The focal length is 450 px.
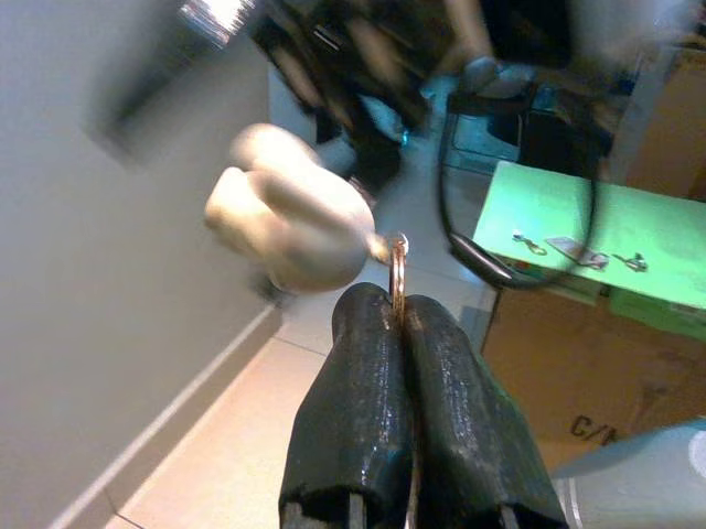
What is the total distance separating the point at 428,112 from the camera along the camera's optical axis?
0.457 feet

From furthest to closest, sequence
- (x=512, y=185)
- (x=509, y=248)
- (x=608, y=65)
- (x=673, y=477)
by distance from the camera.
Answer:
1. (x=512, y=185)
2. (x=509, y=248)
3. (x=673, y=477)
4. (x=608, y=65)

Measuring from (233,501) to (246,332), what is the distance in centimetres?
39.1

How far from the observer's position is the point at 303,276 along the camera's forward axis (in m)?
0.116

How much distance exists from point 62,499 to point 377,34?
90.0 cm

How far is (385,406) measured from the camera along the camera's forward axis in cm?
6.2

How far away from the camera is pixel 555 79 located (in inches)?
5.08

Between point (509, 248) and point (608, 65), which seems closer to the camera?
point (608, 65)

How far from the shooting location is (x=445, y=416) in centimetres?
6.1

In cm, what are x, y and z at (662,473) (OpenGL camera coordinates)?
(18.6, -12.8, -27.1)

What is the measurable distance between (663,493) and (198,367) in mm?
893

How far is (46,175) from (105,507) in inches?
24.08

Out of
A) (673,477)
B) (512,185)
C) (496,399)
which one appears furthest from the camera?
(512,185)

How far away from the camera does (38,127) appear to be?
52.9cm

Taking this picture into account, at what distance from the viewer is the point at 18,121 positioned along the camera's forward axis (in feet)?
1.671

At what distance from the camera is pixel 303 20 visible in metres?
0.129

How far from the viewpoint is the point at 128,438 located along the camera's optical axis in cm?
83.9

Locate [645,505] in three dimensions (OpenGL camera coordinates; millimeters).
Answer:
(173, -145, -266)

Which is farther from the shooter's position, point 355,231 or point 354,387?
point 355,231

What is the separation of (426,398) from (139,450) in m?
0.964

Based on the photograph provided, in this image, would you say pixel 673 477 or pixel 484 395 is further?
pixel 673 477

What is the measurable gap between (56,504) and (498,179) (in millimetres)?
912

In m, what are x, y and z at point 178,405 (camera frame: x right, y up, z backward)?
(-0.369, -0.296, -0.931)
